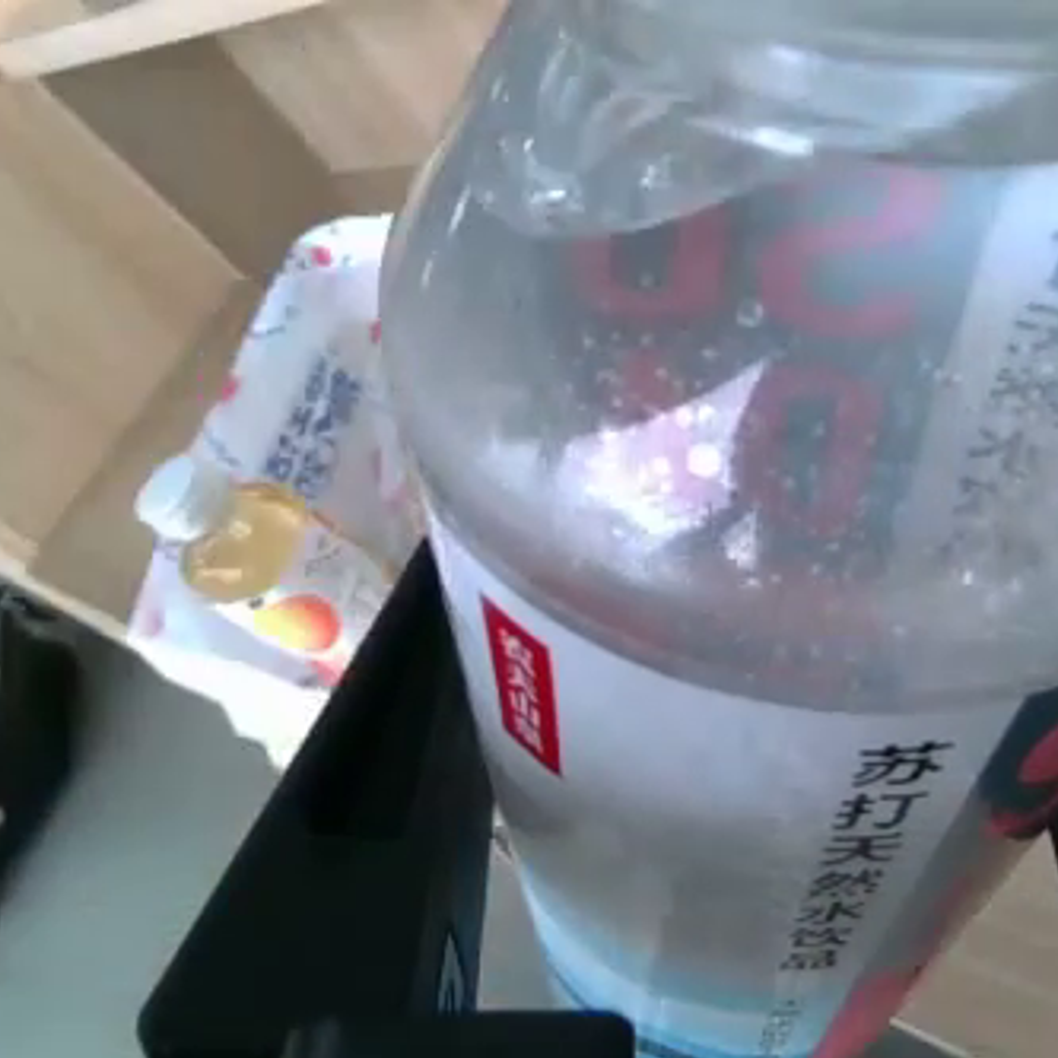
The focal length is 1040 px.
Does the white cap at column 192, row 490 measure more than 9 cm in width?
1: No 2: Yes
1
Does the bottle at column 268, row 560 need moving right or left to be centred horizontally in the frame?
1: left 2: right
2
